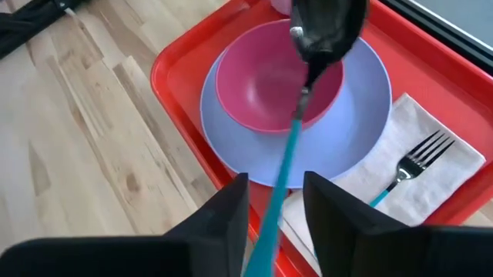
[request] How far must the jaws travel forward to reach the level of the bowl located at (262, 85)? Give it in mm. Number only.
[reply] 268
